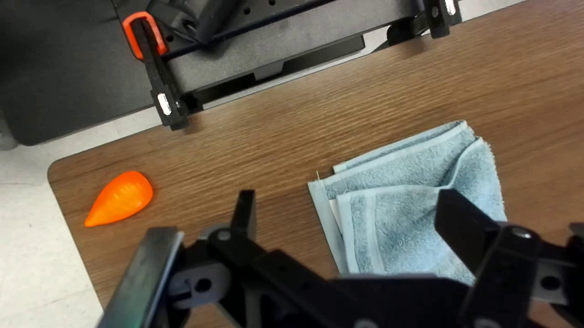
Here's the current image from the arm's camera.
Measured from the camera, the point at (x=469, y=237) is 13.0cm away.
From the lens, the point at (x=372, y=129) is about 36.0cm away.
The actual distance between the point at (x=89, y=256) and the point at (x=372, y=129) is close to 33.1cm.
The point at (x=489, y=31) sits 35.3cm from the camera.
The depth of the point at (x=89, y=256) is 35.7cm.
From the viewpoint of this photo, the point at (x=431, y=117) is 36.1cm away.
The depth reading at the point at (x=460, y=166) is 35.9cm.
